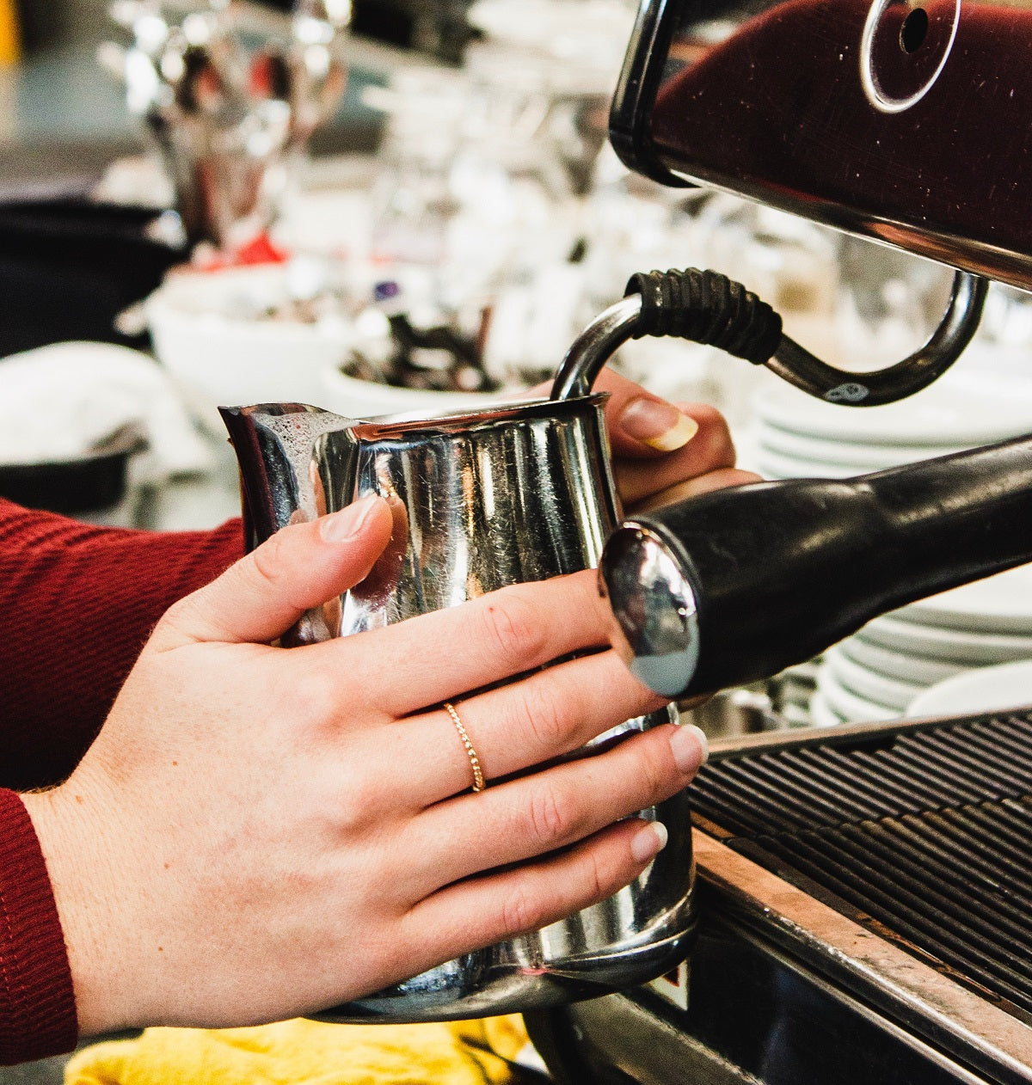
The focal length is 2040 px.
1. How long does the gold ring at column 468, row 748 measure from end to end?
19 millimetres
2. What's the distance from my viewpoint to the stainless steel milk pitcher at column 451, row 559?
409 millimetres
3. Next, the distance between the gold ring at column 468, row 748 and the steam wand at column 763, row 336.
111 millimetres
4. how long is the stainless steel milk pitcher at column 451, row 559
120 millimetres
